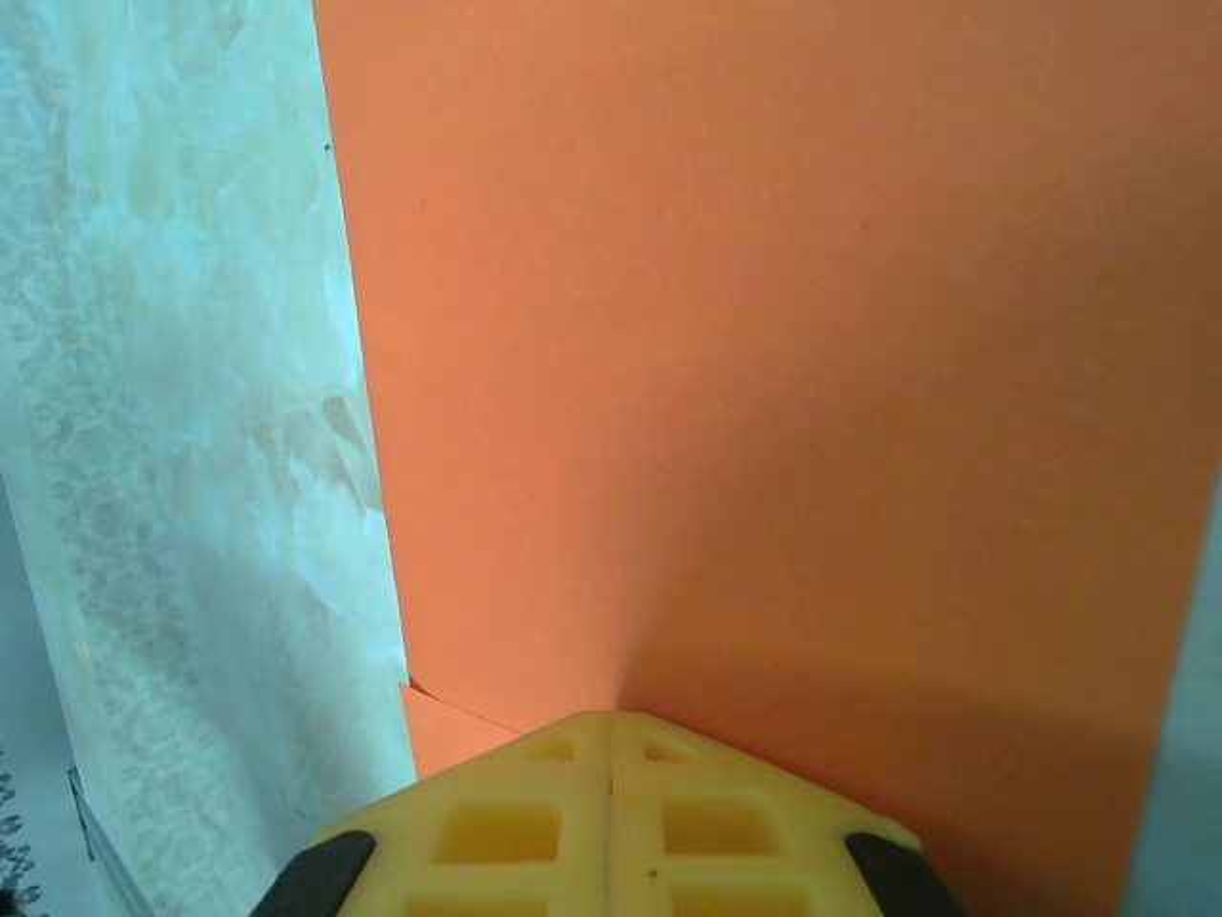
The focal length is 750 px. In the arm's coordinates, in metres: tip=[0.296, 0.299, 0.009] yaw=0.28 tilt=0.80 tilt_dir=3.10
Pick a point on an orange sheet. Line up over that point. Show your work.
Orange sheet: at (791, 325)
Spot straight below the gripper: (618, 749)
Gap right in the picture ~ 0.023 m
Gap up in the picture ~ 0.053 m
Picture right, in the arm's axes = (cos(yaw), sin(yaw)) = (cos(0.28), sin(0.28)) = (0.961, 0.276)
Picture up, in the arm's axes = (-sin(yaw), cos(yaw)) = (-0.276, 0.961)
Move = gap right * picture right + gap up * picture up = 0.023 * (0.961, 0.276) + 0.053 * (-0.276, 0.961) = (0.007, 0.057) m
New position = tip + move = (0.296, 0.299) + (0.007, 0.057) = (0.303, 0.356) m
Length of the move = sqrt(0.007**2 + 0.057**2) = 0.057 m
Already lined up (within 0.02 m)? 0.057 >= 0.02, so no
